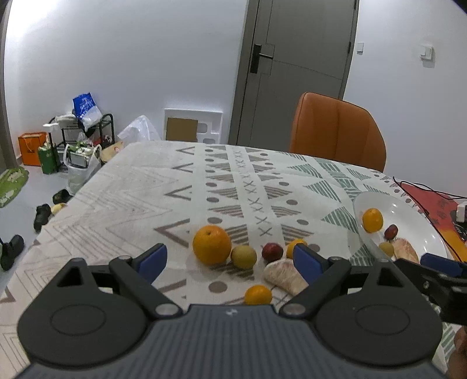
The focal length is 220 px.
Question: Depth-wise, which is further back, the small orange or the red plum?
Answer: red plum

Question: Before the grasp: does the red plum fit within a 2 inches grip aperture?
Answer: yes

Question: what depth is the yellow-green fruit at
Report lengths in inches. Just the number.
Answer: 8.6

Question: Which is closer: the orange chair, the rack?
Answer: orange chair

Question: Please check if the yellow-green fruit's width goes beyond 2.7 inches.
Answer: no

